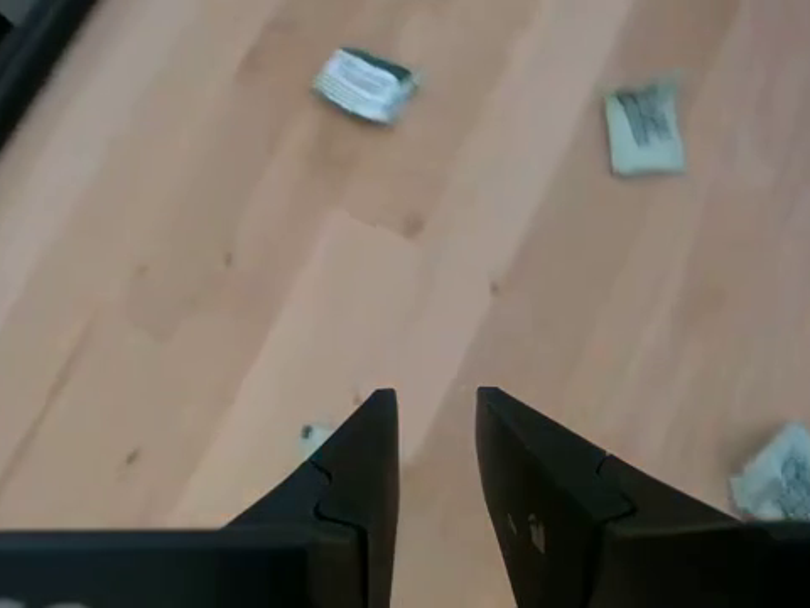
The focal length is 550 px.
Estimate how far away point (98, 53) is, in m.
0.34
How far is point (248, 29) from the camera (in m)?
0.33
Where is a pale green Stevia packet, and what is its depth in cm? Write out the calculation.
Location: (640, 108)
Endpoints: (608, 132), (677, 125)
Apparent size = √((677 - 608)² + (132 - 125)²) = 69 px
Physical size ≈ 3.4 cm
Distance = focal length · physical size / apparent size = 550 · 3.4 / 69 = 27.1 cm
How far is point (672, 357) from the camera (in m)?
0.25
